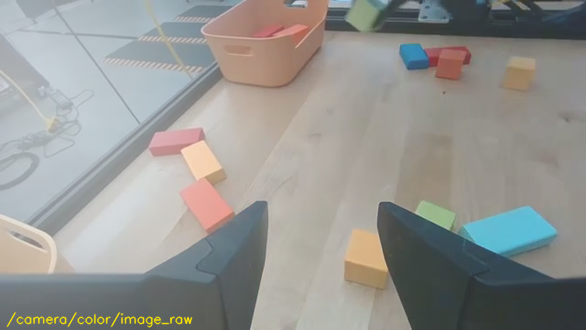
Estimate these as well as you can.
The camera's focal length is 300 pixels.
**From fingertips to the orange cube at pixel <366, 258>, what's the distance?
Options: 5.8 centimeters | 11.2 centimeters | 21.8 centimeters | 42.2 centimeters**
11.2 centimeters

